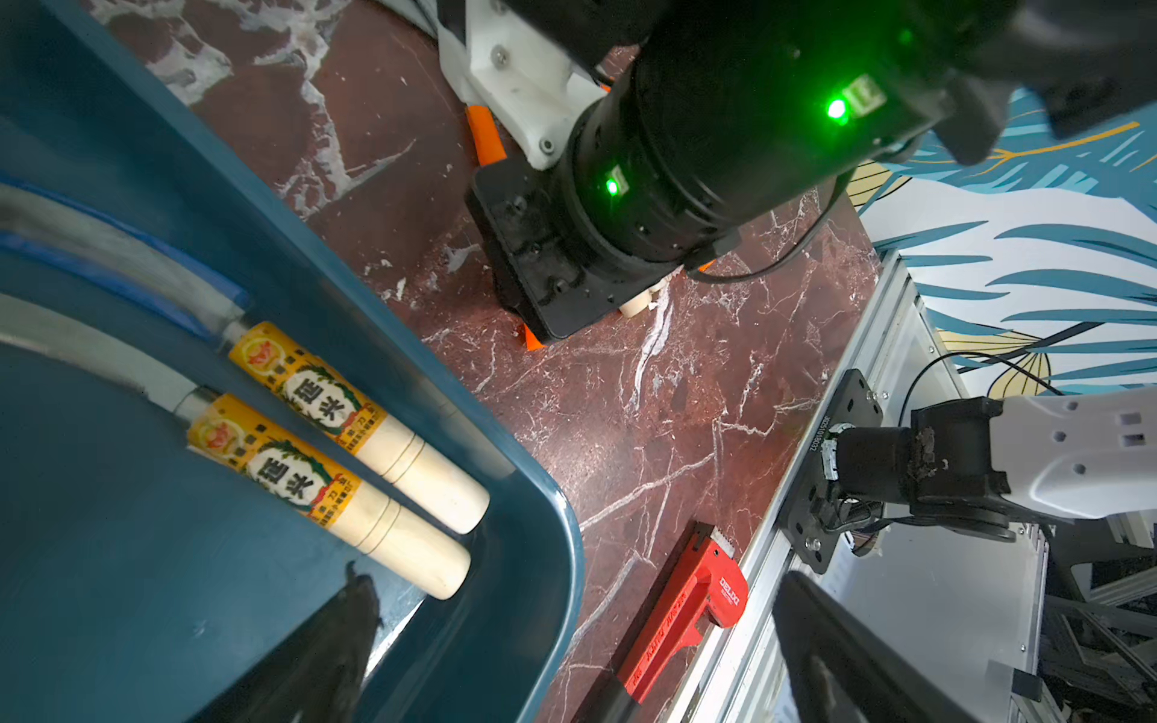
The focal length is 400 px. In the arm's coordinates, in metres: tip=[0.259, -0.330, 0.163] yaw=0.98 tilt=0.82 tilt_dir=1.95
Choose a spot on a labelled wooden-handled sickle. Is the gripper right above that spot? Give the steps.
Labelled wooden-handled sickle: at (299, 378)
Going straight down, the gripper lands at: (449, 513)
Gap right in the picture ≈ -0.065 m
Gap up in the picture ≈ 0.058 m
Picture right, in the arm's axes = (cos(yaw), sin(yaw)) = (cos(0.98), sin(0.98)) = (0.557, 0.830)
Picture up, in the arm's axes = (-sin(yaw), cos(yaw)) = (-0.830, 0.557)
Move = gap right · picture right + gap up · picture up = -0.065 · (0.557, 0.830) + 0.058 · (-0.830, 0.557) = (-0.084, -0.022) m
Target = tip + move = (0.259, -0.330) + (-0.084, -0.022) = (0.175, -0.352) m
Distance to move = √((-0.084)² + (-0.022)²) = 0.087 m
Lined up (within 0.02 m)? 0.087 ≥ 0.02, so no
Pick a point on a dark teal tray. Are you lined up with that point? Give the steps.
Dark teal tray: at (163, 573)
Going straight down, the gripper lands at: (449, 513)
Gap right in the picture ≈ -0.104 m
Gap up in the picture ≈ -0.016 m
Picture right, in the arm's axes = (cos(yaw), sin(yaw)) = (cos(0.98), sin(0.98)) = (0.557, 0.830)
Picture up, in the arm's axes = (-sin(yaw), cos(yaw)) = (-0.830, 0.557)
Move = gap right · picture right + gap up · picture up = -0.104 · (0.557, 0.830) + (-0.016) · (-0.830, 0.557) = (-0.045, -0.095) m
Target = tip + move = (0.259, -0.330) + (-0.045, -0.095) = (0.214, -0.425) m
Distance to move = √((-0.045)² + (-0.095)²) = 0.105 m
Lined up (within 0.02 m)? 0.105 ≥ 0.02, so no
